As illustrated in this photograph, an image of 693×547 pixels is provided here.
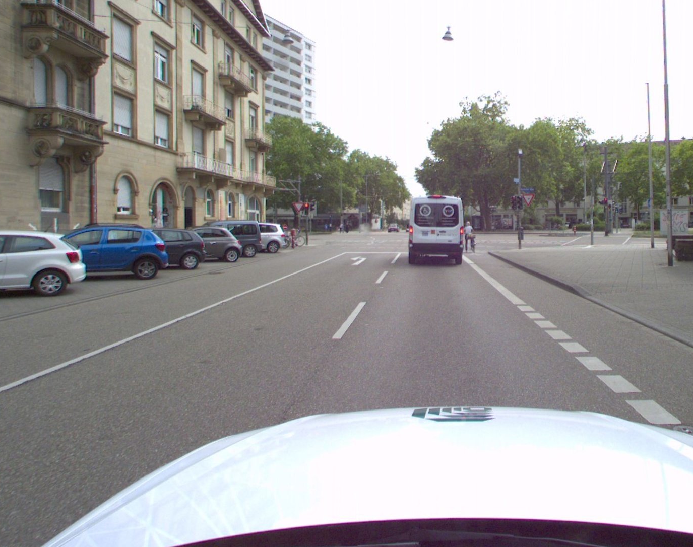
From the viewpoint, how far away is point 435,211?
17.1m

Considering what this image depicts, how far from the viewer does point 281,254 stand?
91.7ft

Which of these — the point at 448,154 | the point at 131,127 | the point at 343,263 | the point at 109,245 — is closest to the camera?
the point at 109,245

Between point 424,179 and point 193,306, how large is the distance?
2512 inches

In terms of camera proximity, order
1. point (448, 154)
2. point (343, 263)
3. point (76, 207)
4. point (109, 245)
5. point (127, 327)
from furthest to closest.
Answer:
point (448, 154) > point (76, 207) > point (343, 263) > point (109, 245) > point (127, 327)

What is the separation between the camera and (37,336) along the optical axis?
8.32m

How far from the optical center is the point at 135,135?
86.6ft

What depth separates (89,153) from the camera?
868 inches

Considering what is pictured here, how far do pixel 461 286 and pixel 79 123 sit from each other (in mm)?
17003

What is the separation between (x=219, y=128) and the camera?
36.3 metres

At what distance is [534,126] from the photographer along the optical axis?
65363 mm

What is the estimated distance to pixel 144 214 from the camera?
27377 millimetres

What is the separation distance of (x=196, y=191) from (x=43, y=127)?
13011 millimetres

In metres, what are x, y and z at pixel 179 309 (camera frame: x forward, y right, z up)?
(10.28, -3.00, -0.61)

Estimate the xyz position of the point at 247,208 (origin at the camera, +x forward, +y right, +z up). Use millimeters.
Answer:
(42194, -7528, 5463)

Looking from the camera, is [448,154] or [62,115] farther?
[448,154]

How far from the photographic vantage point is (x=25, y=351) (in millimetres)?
7344

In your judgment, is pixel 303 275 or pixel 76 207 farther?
pixel 76 207

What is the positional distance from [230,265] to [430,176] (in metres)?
53.9

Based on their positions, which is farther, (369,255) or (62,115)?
(369,255)

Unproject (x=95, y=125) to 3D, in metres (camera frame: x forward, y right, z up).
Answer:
(21.81, -9.82, 6.06)

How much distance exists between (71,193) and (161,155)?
290 inches

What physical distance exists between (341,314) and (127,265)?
975 centimetres
